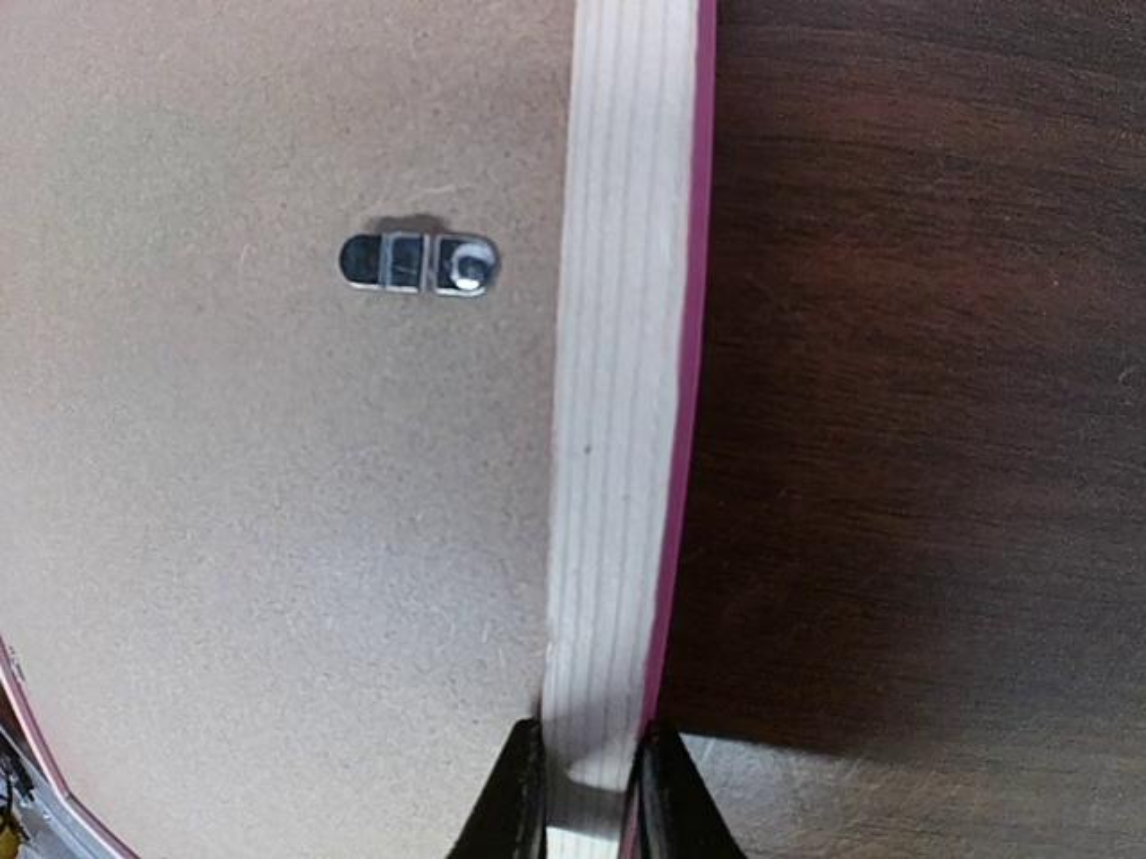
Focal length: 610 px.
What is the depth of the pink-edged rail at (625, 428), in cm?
8.0
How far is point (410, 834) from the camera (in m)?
0.115
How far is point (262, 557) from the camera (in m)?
0.111
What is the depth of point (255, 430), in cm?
10.5
